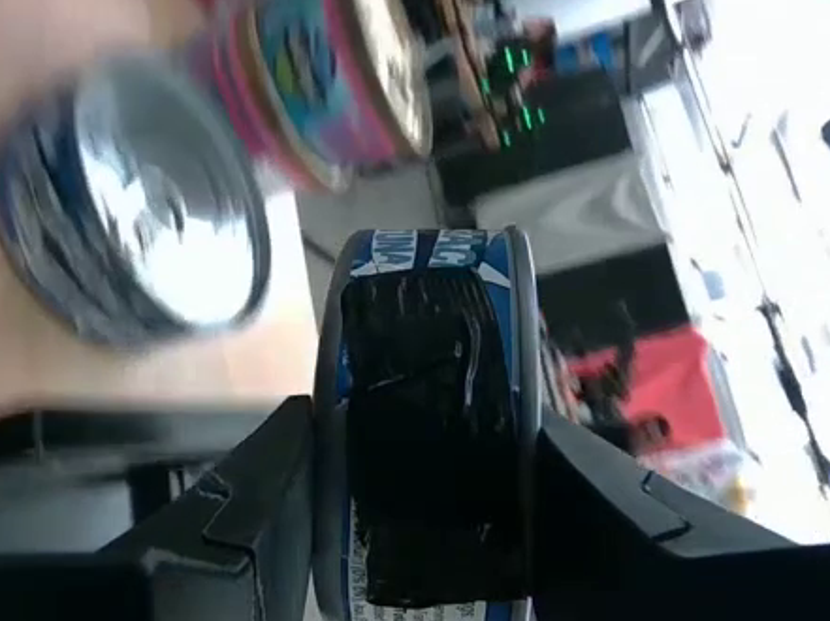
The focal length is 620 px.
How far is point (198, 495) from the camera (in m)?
0.069
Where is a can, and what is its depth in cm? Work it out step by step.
Location: (128, 204)
Edge pixels: (66, 84), (190, 331)
Size in the image = sqrt((190 - 66)^2 + (331 - 84)^2) = 276 px
Physical size: about 6.9 cm
Distance = focal length * physical size / size in the image = 620 * 6.9 / 276 = 15.5 cm
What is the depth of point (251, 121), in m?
0.233
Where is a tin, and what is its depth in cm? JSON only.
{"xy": [337, 42], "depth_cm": 21.4}
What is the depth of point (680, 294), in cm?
431.2
